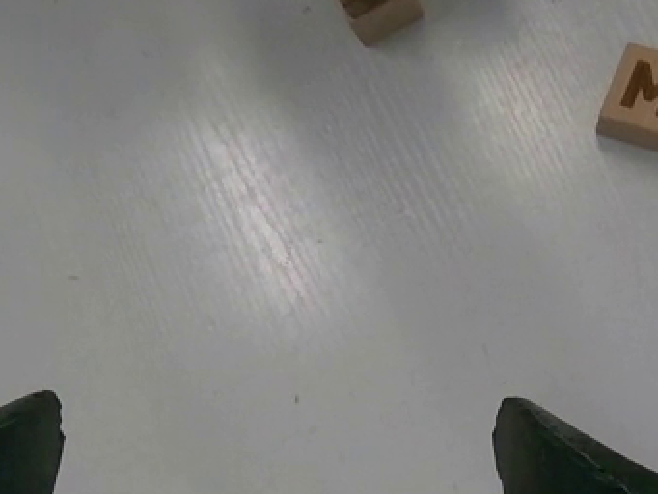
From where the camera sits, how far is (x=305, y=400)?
351mm

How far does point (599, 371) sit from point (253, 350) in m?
0.155

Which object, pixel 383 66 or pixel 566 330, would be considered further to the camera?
pixel 383 66

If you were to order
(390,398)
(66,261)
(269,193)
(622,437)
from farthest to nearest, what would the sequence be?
(66,261)
(269,193)
(390,398)
(622,437)

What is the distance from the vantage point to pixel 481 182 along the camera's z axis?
337 mm

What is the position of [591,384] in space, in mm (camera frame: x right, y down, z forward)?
(110, 58, 316)

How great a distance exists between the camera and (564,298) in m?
0.323

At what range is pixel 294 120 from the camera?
365 millimetres

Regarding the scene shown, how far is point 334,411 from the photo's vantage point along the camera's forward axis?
346 millimetres

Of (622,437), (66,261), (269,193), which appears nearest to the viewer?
(622,437)

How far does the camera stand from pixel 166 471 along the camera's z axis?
36.8cm

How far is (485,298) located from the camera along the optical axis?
33.2cm

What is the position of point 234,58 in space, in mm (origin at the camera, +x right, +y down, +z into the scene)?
(-46, -91, 376)

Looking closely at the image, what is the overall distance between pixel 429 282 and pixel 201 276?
0.112m

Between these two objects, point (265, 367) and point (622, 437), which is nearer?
point (622, 437)

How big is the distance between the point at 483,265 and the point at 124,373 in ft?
0.610

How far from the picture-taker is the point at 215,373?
0.365m

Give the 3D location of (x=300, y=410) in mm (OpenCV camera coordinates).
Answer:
(-14, 77, 351)

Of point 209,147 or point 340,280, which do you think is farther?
point 209,147

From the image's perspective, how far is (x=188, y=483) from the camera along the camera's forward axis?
1.194ft

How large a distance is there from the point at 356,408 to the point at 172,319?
102 millimetres

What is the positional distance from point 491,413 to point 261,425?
0.352ft

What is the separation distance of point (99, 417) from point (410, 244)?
0.598 ft
